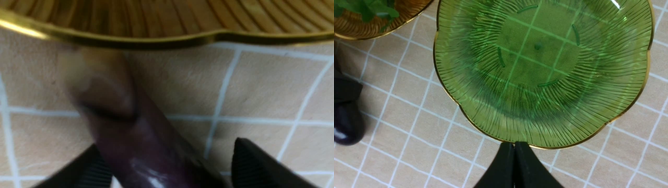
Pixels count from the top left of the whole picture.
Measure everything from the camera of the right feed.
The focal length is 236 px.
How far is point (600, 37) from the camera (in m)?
0.30
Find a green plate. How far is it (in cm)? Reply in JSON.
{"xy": [543, 78], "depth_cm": 31.1}
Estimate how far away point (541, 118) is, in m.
0.31
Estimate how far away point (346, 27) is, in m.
0.30
